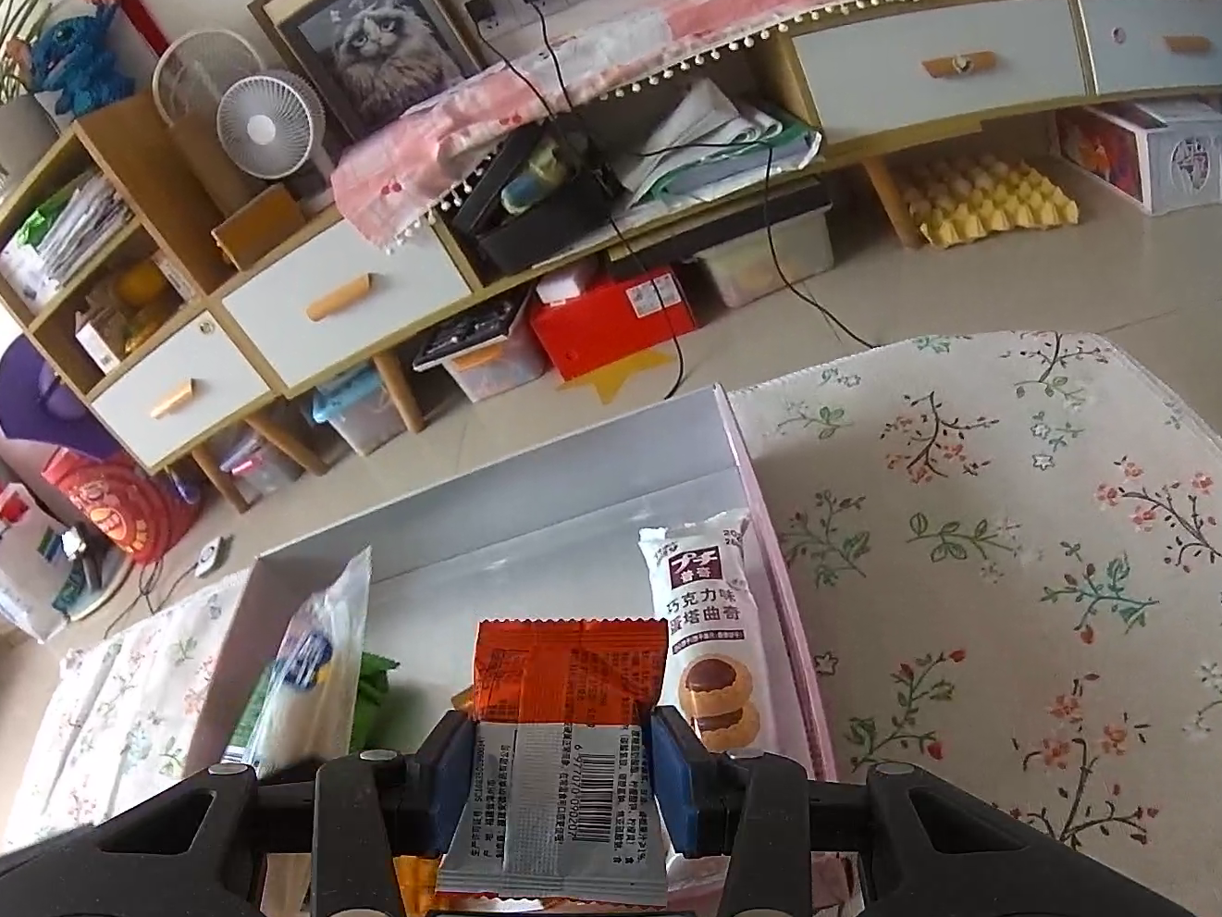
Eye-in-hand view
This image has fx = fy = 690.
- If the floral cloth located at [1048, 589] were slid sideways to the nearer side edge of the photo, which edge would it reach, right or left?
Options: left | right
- right
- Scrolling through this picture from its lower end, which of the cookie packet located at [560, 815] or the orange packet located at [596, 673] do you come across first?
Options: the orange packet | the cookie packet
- the cookie packet
